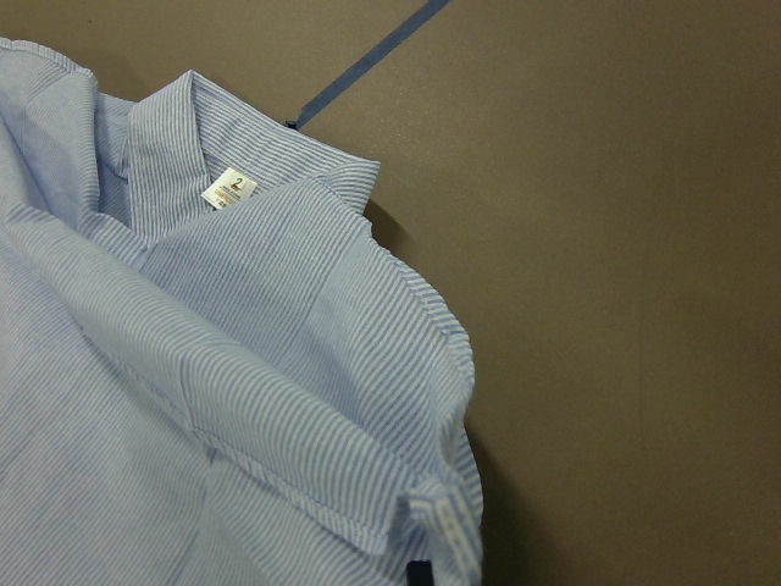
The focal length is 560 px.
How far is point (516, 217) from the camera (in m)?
0.276
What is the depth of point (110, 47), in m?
0.381
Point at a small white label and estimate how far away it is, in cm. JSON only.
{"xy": [232, 188], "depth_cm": 30.8}
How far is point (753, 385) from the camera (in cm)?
23.2
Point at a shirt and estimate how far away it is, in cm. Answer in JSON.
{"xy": [237, 385], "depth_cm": 21.7}
